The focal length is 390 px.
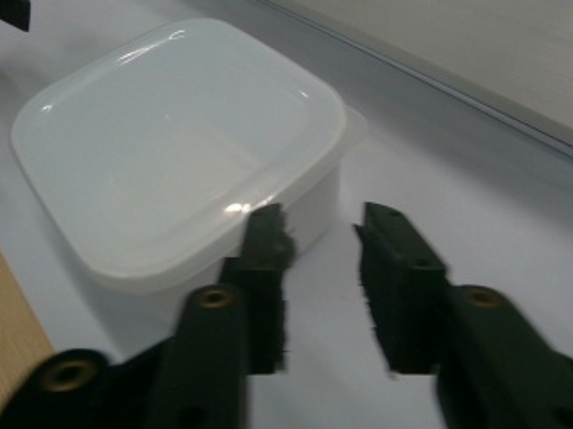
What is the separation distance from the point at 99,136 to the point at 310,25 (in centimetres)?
19.9

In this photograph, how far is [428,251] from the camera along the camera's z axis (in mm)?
79

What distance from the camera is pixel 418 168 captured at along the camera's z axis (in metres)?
0.210

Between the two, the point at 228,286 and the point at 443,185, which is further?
the point at 443,185

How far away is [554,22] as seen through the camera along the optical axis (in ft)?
0.785

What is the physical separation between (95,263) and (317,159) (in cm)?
8.1

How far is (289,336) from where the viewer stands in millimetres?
170

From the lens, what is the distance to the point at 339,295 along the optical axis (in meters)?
0.177

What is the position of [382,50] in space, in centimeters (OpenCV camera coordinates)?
(6.2, -10.7, 25.3)

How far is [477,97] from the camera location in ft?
0.723

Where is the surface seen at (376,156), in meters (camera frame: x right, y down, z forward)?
(0.051, -0.033, 0.218)

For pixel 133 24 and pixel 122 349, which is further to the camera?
pixel 133 24

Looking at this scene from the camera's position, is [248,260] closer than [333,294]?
Yes

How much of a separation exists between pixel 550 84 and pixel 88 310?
0.268m

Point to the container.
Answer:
(181, 151)

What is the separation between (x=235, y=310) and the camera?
69 millimetres

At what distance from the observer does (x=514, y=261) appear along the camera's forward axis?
0.175 meters

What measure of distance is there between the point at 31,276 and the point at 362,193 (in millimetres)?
178
